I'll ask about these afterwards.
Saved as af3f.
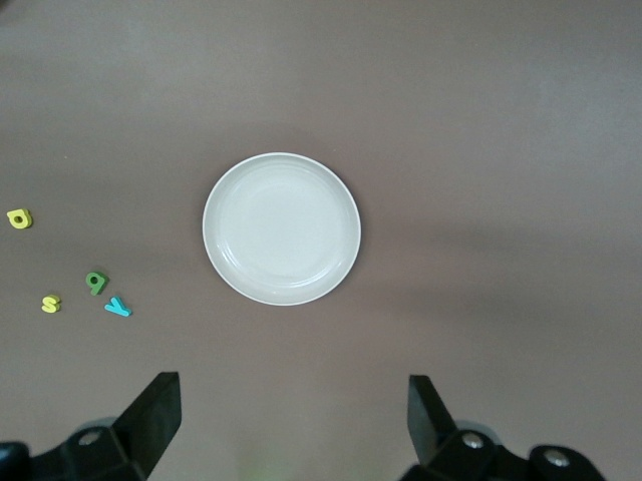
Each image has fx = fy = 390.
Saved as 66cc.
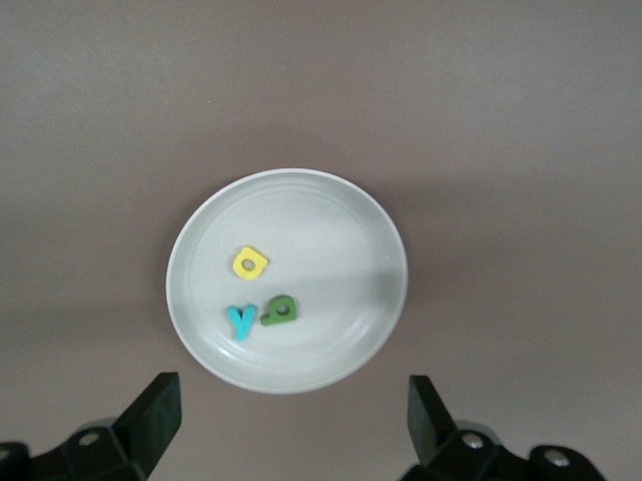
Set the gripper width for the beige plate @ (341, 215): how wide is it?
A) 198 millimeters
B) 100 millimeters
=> A) 198 millimeters
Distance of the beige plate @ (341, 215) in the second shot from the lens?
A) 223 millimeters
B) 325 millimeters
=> B) 325 millimeters
